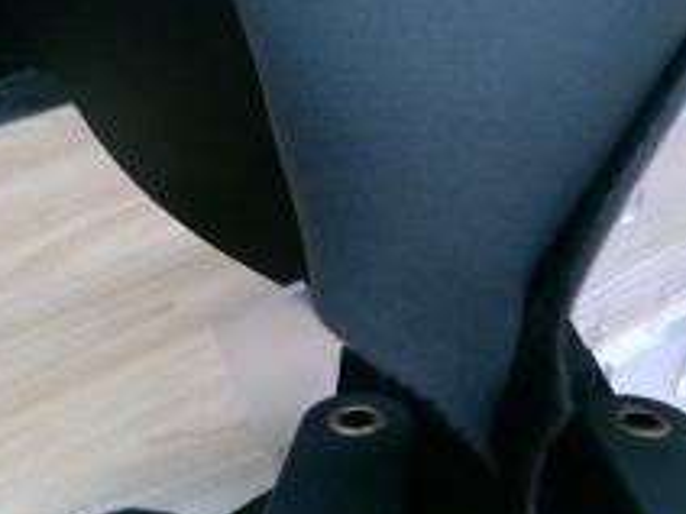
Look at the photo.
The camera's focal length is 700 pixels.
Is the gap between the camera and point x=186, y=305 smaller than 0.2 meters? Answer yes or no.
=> no
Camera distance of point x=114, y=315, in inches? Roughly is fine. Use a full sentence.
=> From where the picture was taken, point x=114, y=315 is about 11 inches away.
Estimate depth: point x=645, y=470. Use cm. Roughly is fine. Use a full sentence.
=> In camera coordinates, point x=645, y=470 has a depth of 6 centimeters.
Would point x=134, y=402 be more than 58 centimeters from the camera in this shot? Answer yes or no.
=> no
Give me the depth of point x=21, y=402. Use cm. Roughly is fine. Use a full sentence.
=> Point x=21, y=402 appears at a camera distance of 26 centimeters.
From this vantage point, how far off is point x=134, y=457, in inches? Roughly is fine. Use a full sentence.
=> The depth of point x=134, y=457 is 9 inches.
